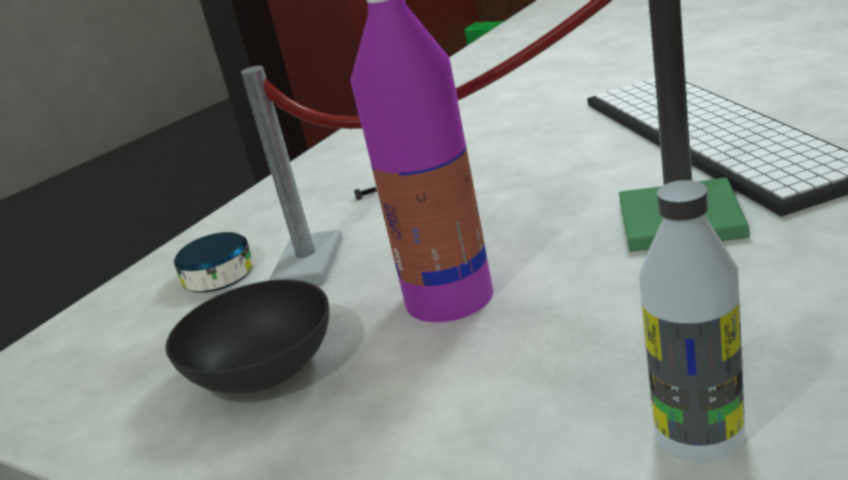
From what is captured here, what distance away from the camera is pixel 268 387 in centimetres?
77.2

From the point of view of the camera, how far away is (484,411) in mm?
705

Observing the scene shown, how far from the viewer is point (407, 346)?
2.655 feet

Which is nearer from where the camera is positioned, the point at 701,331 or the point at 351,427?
the point at 701,331

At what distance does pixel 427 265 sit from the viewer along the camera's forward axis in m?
0.81

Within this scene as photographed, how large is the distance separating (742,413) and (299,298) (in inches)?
16.70

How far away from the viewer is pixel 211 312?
33.72 inches

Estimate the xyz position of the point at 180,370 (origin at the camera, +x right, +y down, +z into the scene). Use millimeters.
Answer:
(-208, 112, 761)

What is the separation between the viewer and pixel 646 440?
64.0 cm

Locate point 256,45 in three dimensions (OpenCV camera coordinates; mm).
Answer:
(-412, -479, 2189)

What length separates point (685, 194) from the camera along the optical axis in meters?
0.55

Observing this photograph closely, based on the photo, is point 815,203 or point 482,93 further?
point 482,93

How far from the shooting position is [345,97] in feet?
6.32

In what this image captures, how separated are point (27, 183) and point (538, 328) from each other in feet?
11.95

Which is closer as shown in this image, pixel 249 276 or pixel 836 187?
pixel 836 187

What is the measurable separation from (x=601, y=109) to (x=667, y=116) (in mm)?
370

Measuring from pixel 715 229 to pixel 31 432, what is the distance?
0.67 m
